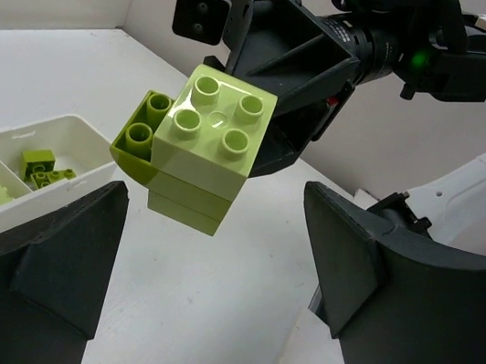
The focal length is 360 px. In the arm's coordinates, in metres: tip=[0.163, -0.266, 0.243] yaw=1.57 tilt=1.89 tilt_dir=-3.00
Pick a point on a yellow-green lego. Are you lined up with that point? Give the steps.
Yellow-green lego: pixel (208, 138)
Where the gripper would land if it went straight down: (219, 189)
Offset right in the picture ≈ -0.016 m
Offset up in the picture ≈ -0.018 m (measured in the arm's xy plane; from this camera angle, the point appears above the landing spot)
Picture right, in the arm's axes = (cos(yaw), sin(yaw)) = (cos(1.57), sin(1.57)) = (0.001, 1.000)
Picture up, in the arm's axes = (-sin(yaw), cos(yaw)) = (-1.000, 0.001)
Move = offset right · picture right + offset up · picture up = -0.016 · (0.001, 1.000) + (-0.018) · (-1.000, 0.001) = (0.018, -0.016) m
Goal = tip + move = (0.163, -0.266) + (0.018, -0.016) = (0.181, -0.282) m
Length of the move = √(0.018² + (-0.016)²) = 0.024 m
Lined up (within 0.02 m)? 0.024 ≥ 0.02, so no
